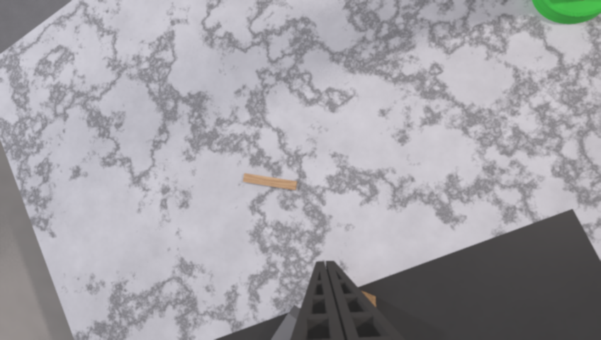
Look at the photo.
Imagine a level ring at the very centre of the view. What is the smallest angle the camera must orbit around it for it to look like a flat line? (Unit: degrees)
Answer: 77
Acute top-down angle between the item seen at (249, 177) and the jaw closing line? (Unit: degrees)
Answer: 12
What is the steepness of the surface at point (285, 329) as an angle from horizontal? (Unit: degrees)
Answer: 0
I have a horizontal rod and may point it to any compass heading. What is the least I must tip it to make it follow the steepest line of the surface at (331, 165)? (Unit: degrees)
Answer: 0
